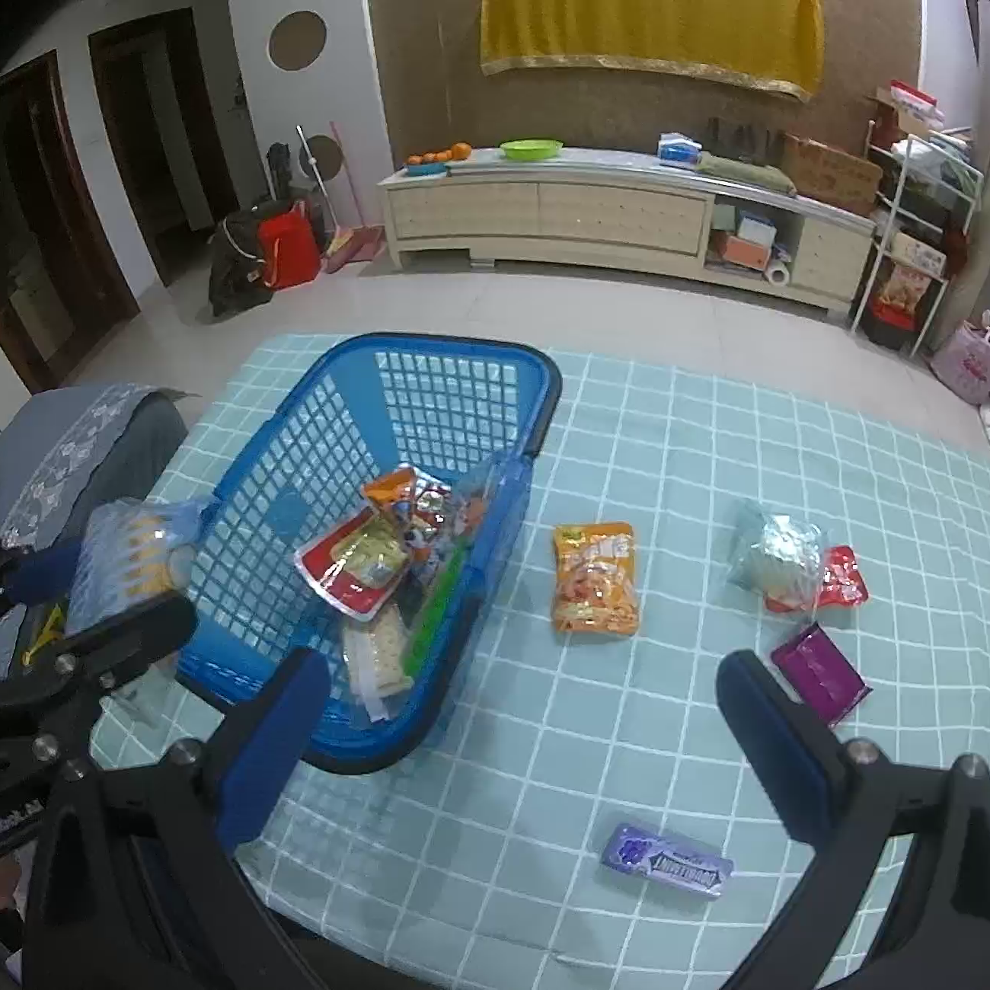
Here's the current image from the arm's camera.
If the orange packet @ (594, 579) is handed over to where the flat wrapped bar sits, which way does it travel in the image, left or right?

right

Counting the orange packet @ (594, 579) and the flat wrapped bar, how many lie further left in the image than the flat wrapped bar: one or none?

one

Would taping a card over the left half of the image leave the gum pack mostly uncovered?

yes

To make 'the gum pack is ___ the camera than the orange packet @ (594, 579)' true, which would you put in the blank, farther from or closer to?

closer to

